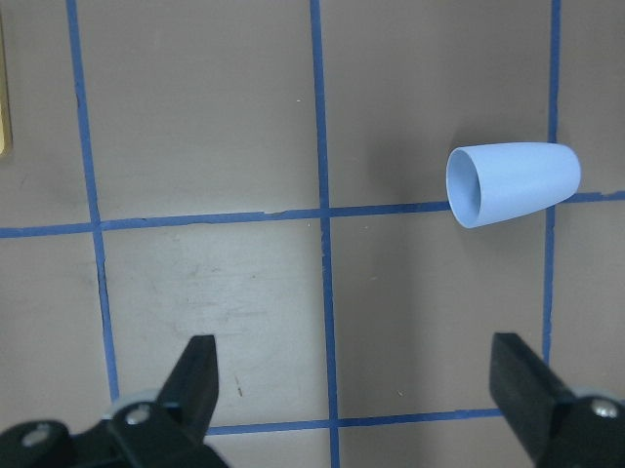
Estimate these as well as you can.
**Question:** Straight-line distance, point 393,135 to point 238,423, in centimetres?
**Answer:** Around 36.6 cm

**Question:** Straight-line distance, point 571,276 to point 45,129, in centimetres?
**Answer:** Around 58.4 cm

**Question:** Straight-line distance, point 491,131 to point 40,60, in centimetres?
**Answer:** Around 47.0 cm

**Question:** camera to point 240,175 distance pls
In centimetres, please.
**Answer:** Around 48.1 cm

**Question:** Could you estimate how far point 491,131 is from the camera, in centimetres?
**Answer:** Around 48.1 cm

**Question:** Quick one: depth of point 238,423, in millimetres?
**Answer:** Around 521 mm

